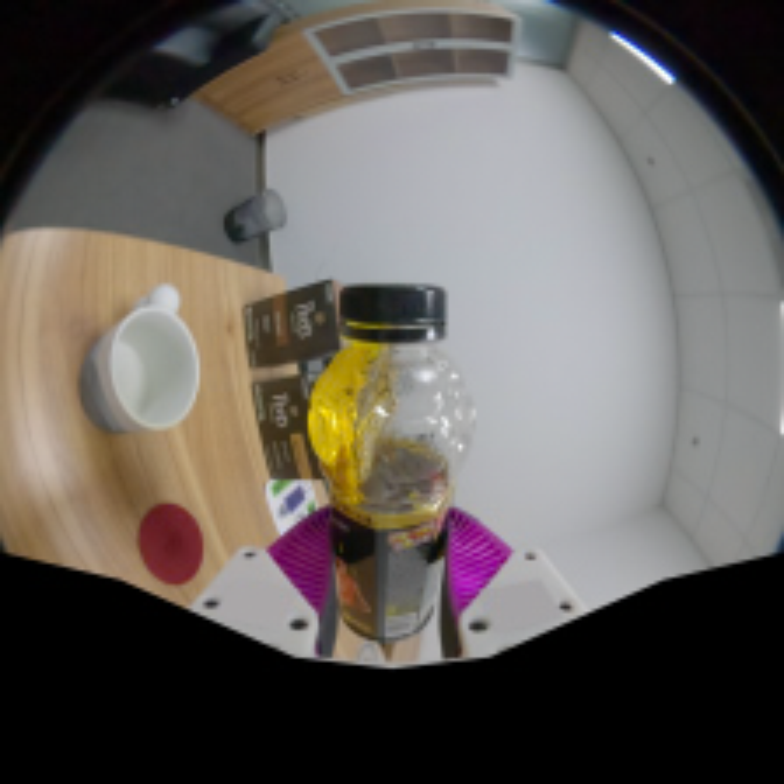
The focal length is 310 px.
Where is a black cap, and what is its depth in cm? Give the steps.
Pixel: (390, 313)
Edge pixels: (393, 285), (393, 341)
Apparent size = 341 − 285 = 56 px
Physical size ≈ 1.7 cm
Depth = focal length × physical size ÷ apparent size = 310 × 1.7 ÷ 56 = 9.4 cm
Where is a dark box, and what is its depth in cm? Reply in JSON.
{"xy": [295, 334], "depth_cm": 39.2}
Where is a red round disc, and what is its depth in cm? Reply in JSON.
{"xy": [173, 537], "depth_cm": 21.7}
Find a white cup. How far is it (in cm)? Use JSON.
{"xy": [145, 362], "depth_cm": 20.1}
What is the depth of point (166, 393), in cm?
20.1
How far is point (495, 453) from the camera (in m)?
1.617
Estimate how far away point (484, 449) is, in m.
1.622
